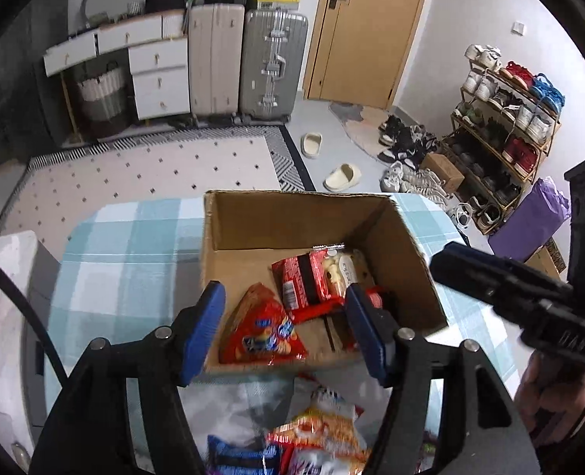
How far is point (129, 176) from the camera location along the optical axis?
1.22 meters

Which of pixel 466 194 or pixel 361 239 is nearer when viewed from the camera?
pixel 361 239

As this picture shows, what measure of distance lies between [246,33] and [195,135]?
0.84 m

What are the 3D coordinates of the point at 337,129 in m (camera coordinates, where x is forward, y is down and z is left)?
(2.005, -0.979, -0.421)

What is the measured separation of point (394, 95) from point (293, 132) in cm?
160.1

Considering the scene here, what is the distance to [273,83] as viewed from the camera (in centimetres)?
145.4

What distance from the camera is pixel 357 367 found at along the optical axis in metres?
0.25

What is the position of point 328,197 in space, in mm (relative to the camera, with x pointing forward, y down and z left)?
(255, -43, -39)

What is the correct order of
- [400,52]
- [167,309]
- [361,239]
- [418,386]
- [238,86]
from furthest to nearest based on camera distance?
[400,52], [238,86], [361,239], [167,309], [418,386]

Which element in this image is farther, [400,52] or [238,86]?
[400,52]

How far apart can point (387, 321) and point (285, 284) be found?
18.6 cm

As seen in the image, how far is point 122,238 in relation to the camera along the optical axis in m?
0.31

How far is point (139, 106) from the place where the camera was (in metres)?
1.30

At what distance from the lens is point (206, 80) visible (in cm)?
129.1

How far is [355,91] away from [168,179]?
2.18 meters

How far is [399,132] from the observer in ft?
6.63

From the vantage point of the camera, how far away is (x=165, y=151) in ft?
4.61

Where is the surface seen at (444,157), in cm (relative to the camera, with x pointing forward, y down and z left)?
(166.4, -66.6, -130.8)

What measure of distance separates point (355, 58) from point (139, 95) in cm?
206.3

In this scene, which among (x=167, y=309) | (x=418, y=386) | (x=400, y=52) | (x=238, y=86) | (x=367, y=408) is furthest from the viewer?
(x=400, y=52)

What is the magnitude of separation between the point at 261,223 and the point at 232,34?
1.52 metres

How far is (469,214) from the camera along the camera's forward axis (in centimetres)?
137.7

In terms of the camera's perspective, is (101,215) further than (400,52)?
No
